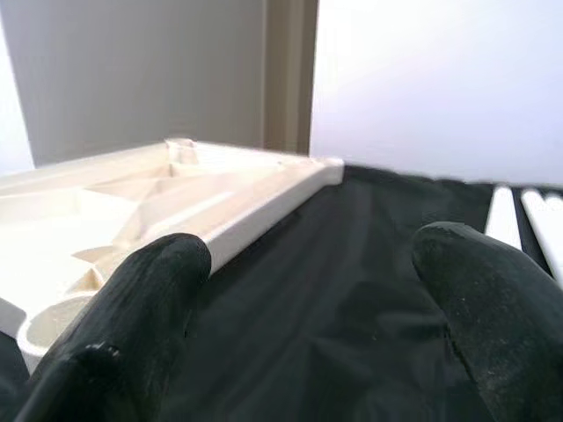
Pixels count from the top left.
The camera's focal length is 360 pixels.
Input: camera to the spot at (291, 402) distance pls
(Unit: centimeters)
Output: The depth is 17.9 centimeters.
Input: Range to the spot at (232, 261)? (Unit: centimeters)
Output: It's roughly 32.3 centimeters from the lens.
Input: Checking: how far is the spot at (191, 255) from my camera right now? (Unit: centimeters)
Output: Estimated at 8.9 centimeters.
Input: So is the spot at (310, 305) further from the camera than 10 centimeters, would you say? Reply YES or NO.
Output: YES
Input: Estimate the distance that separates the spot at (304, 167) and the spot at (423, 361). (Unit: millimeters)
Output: I get 368 millimeters.
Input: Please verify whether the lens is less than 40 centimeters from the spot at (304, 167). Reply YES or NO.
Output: NO
